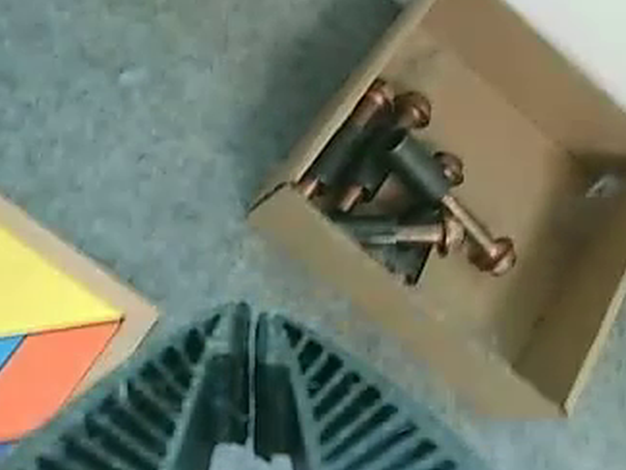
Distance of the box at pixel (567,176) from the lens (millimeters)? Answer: 469 mm
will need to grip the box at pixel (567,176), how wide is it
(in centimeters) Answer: 15.6 cm
